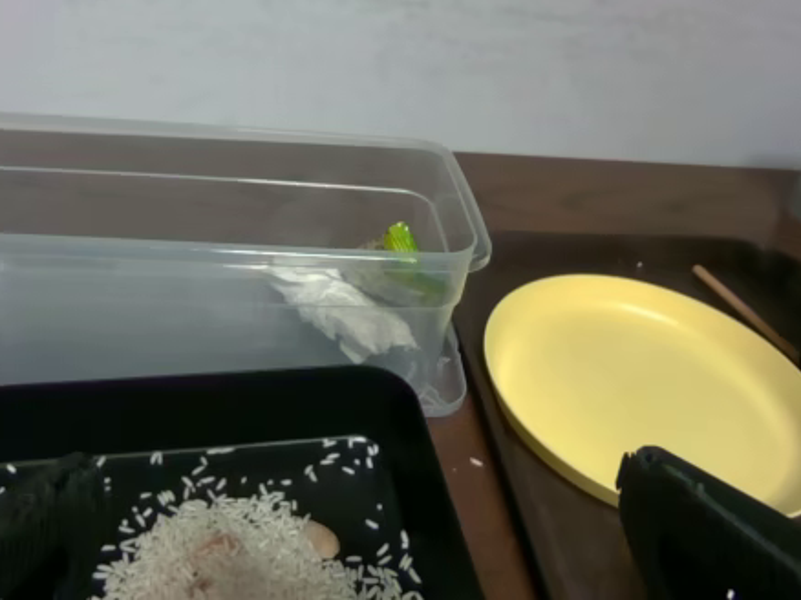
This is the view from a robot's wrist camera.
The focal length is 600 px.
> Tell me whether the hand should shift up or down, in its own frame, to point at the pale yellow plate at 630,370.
down
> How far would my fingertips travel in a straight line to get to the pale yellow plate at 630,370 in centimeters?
approx. 30.3 cm
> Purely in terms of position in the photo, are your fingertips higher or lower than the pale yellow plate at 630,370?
lower
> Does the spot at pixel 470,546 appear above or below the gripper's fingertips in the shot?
below
